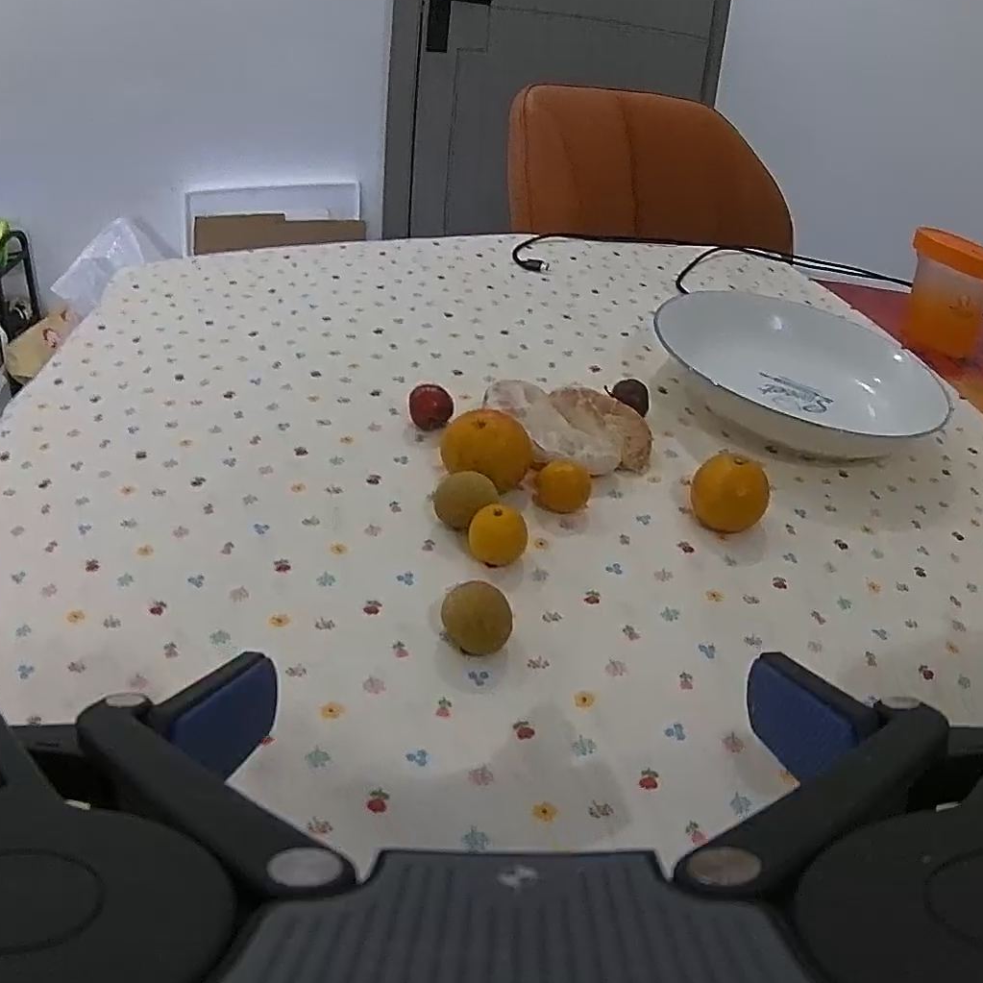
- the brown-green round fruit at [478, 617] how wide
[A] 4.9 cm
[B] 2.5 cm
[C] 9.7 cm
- B
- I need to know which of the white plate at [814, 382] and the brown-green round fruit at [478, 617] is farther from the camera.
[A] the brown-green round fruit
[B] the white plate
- B
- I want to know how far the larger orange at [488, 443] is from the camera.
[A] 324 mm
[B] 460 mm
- A
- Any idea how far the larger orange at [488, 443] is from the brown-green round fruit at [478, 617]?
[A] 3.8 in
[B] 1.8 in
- A
